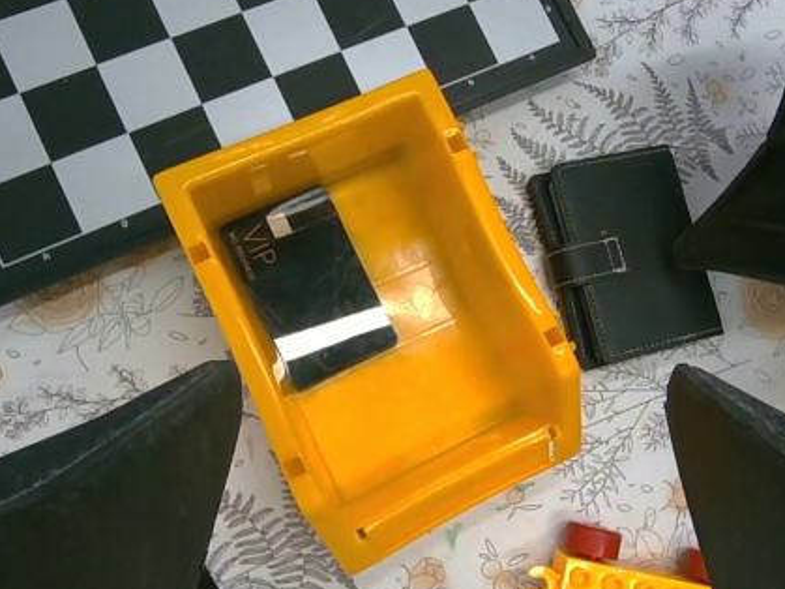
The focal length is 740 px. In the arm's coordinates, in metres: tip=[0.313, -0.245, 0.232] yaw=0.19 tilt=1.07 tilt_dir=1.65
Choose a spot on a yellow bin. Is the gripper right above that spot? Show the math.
Yellow bin: pixel (428, 428)
Spot straight below the gripper: (370, 409)
Offset right in the image ≈ 0.029 m
Offset up in the image ≈ -0.009 m
Image right, in the arm's axes = (cos(yaw), sin(yaw)) = (cos(0.19), sin(0.19)) = (0.982, 0.189)
Image up, in the arm's axes = (-sin(yaw), cos(yaw)) = (-0.189, 0.982)
Move = offset right × image right + offset up × image up = 0.029 × (0.982, 0.189) + (-0.009) × (-0.189, 0.982) = (0.030, -0.003) m
Target = tip + move = (0.313, -0.245) + (0.030, -0.003) = (0.343, -0.248) m
Distance to move = √(0.030² + (-0.003)²) = 0.030 m
Lined up (within 0.02 m)? 0.030 ≥ 0.02, so no
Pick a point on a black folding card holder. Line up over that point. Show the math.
Black folding card holder: pixel (611, 212)
Spot straight below the gripper: (370, 409)
Offset right in the image ≈ 0.119 m
Offset up in the image ≈ 0.100 m
Image right, in the arm's axes = (cos(yaw), sin(yaw)) = (cos(0.19), sin(0.19)) = (0.982, 0.189)
Image up, in the arm's axes = (-sin(yaw), cos(yaw)) = (-0.189, 0.982)
Move = offset right × image right + offset up × image up = 0.119 × (0.982, 0.189) + 0.100 × (-0.189, 0.982) = (0.098, 0.121) m
Target = tip + move = (0.313, -0.245) + (0.098, 0.121) = (0.411, -0.124) m
Distance to move = √(0.098² + 0.121²) = 0.156 m
Lined up before the move (within 0.02 m)? 0.156 ≥ 0.02, so no
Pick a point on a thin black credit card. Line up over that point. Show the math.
Thin black credit card: pixel (323, 316)
Spot straight below the gripper: (370, 409)
Offset right in the image ≈ -0.023 m
Offset up in the image ≈ 0.043 m
Image right, in the arm's axes = (cos(yaw), sin(yaw)) = (cos(0.19), sin(0.19)) = (0.982, 0.189)
Image up, in the arm's axes = (-sin(yaw), cos(yaw)) = (-0.189, 0.982)
Move = offset right × image right + offset up × image up = -0.023 × (0.982, 0.189) + 0.043 × (-0.189, 0.982) = (-0.031, 0.038) m
Target = tip + move = (0.313, -0.245) + (-0.031, 0.038) = (0.282, -0.207) m
Distance to move = √((-0.031)² + 0.038²) = 0.049 m
Lined up before the move (within 0.02 m)? 0.049 ≥ 0.02, so no
